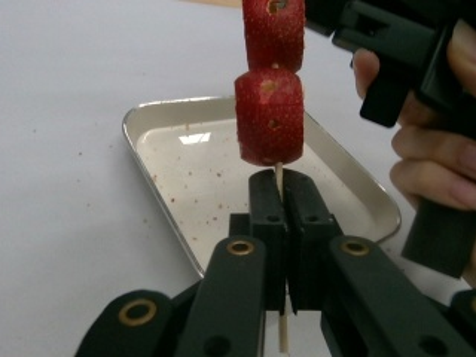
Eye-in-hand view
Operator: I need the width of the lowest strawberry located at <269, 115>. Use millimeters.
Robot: 19 millimeters
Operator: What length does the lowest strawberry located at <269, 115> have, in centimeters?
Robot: 2.7 centimeters
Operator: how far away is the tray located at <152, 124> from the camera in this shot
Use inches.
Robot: 8.7 inches
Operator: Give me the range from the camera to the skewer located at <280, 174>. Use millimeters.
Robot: 98 millimeters
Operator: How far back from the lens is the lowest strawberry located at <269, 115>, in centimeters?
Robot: 8.8 centimeters
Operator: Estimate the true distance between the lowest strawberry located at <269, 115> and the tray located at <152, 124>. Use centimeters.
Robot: 15.0 centimeters
